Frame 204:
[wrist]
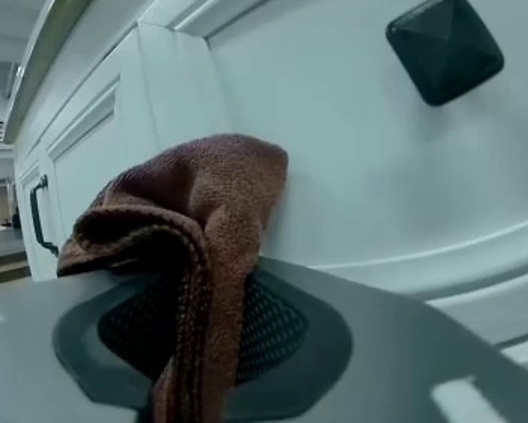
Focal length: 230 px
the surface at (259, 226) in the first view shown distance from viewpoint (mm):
100
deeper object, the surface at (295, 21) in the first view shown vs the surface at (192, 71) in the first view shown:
surface at (192, 71) in the first view shown
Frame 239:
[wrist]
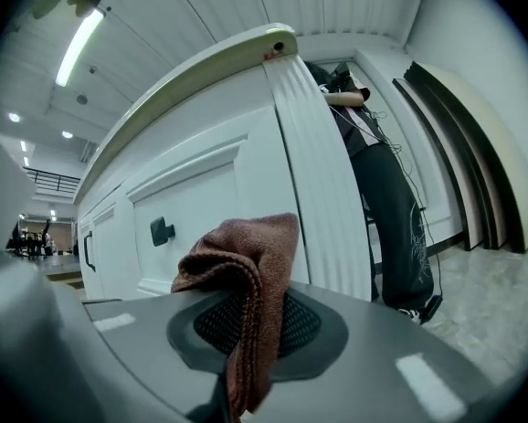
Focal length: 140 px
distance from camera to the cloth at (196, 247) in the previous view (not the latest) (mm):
85
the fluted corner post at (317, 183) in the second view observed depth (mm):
108
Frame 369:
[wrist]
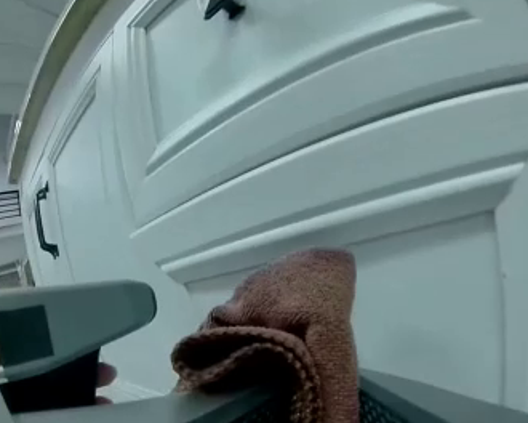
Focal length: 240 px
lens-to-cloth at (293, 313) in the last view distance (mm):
82
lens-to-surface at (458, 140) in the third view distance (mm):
78
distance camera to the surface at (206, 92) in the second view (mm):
154
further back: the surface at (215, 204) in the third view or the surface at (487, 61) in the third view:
surface at (215, 204) in the third view
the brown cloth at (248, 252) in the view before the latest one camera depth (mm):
88
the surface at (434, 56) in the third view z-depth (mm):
82
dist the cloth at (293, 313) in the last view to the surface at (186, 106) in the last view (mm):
158
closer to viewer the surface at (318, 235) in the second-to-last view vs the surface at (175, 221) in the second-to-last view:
surface at (318, 235) in the second-to-last view
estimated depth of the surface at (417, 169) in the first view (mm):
81
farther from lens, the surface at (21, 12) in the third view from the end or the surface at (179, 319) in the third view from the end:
surface at (21, 12) in the third view from the end
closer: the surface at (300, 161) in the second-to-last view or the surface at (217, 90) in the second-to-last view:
surface at (300, 161) in the second-to-last view
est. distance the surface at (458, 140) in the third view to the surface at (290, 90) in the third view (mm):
84
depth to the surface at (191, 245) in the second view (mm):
144
